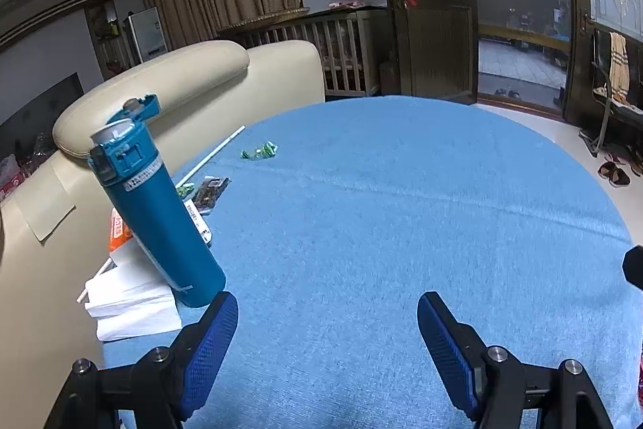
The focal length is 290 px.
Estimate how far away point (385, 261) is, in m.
0.320
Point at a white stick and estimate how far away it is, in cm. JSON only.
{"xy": [206, 160], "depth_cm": 59.4}
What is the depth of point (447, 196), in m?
0.386
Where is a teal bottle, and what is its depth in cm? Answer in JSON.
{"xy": [156, 207], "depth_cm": 22.8}
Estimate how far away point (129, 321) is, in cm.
27.5
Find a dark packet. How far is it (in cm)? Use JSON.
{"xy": [210, 191], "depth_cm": 48.0}
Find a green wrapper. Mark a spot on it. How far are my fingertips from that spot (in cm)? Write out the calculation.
Where the fingertips would meet: pixel (324, 295), depth: about 13.1 cm
Green wrapper: pixel (259, 151), depth: about 56.2 cm
Forward = object depth - fingertip depth = 56.2 - 13.1 = 43.1 cm
Right of the fingertips: about -13.3 cm
Down from the fingertips: about -17.2 cm
Straight-line distance = sqrt(forward^2 + right^2 + down^2) = sqrt(43.1^2 + (-13.3)^2 + (-17.2)^2) = 48.3 cm
